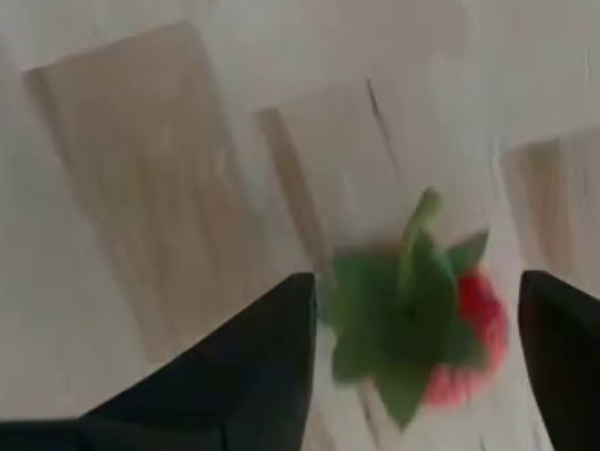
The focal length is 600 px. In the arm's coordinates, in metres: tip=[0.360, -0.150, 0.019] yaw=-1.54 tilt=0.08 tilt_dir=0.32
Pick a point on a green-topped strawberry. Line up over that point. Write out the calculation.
Green-topped strawberry: at (416, 330)
Going straight down, the gripper lands at: (419, 256)
Gap right in the image ≈ 0.000 m
Gap up in the image ≈ -0.014 m
Image right, in the arm's axes = (cos(yaw), sin(yaw)) = (cos(-1.54), sin(-1.54)) = (0.031, -1.000)
Image up, in the arm's axes = (-sin(yaw), cos(yaw)) = (1.000, 0.031)
Move = gap right × image right + gap up × image up = 0.000 × (0.031, -1.000) + (-0.014) × (1.000, 0.031) = (-0.014, 0.000) m
Target = tip + move = (0.360, -0.150) + (-0.014, 0.000) = (0.346, -0.150) m
Length of the move = √((-0.014)² + 0.000²) = 0.014 m
Lined up before moving (within 0.02 m)? 0.014 < 0.02, so yes
